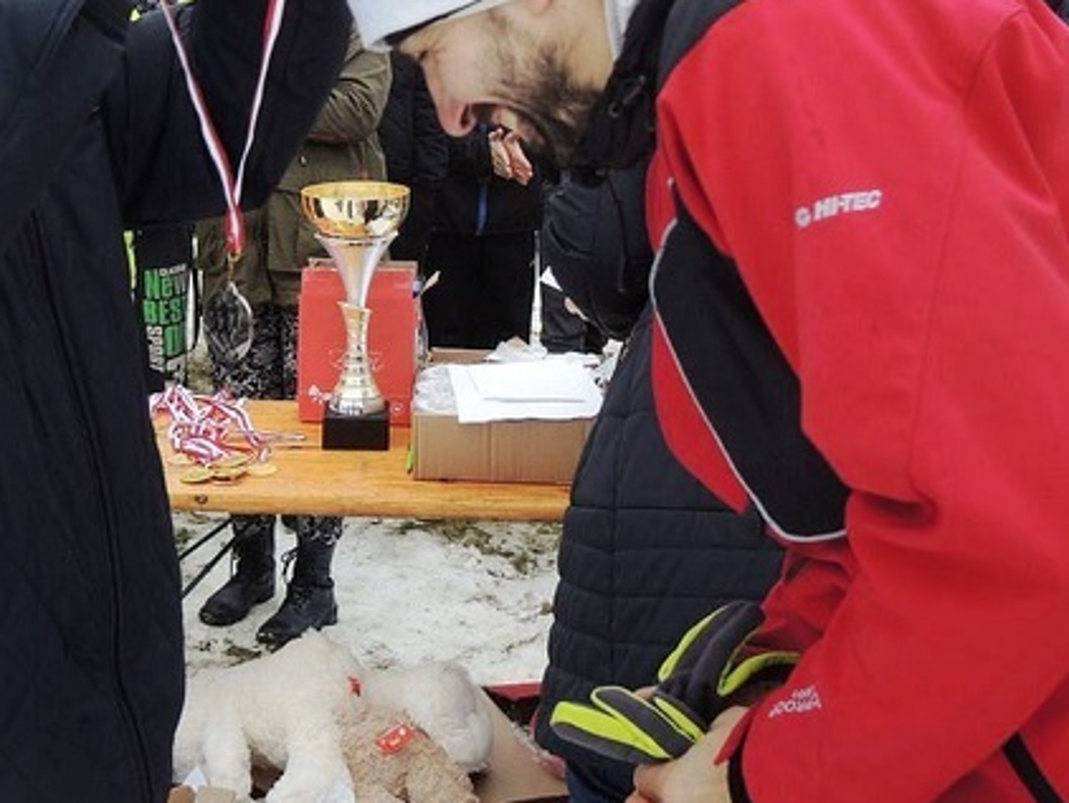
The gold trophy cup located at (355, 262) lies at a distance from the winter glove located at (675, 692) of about 1.34 meters.
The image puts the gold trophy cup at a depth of 2.98 meters.
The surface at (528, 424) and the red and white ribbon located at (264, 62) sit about 1.15 meters from each other.
